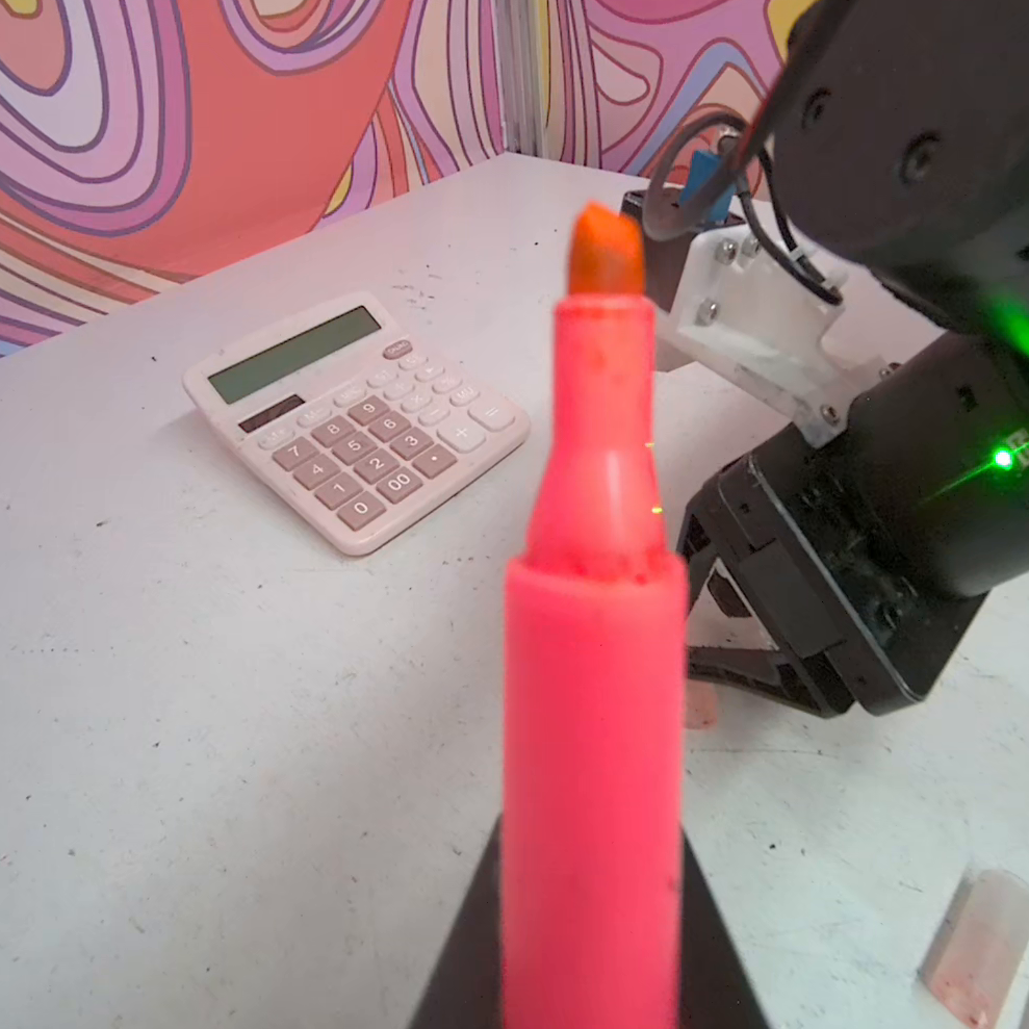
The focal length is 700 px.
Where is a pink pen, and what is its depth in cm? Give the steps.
Pixel: (599, 577)
Edge pixels: (507, 646), (685, 650)
Span in pixels = √((685 − 507)² + (650 − 646)²) = 178 px
Physical span ≈ 1.4 cm
Distance from the camera = focal length × physical span / span in pixels = 700 × 1.4 / 178 = 5.5 cm
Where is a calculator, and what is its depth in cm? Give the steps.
Pixel: (357, 421)
Edge pixels: (261, 478), (431, 349)
Span in pixels = √((431 − 261)² + (478 − 349)²) = 213 px
Physical span ≈ 11.5 cm
Distance from the camera = focal length × physical span / span in pixels = 700 × 11.5 / 213 = 37.8 cm
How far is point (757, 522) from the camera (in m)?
0.172
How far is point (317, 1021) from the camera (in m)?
0.185
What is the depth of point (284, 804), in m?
0.230
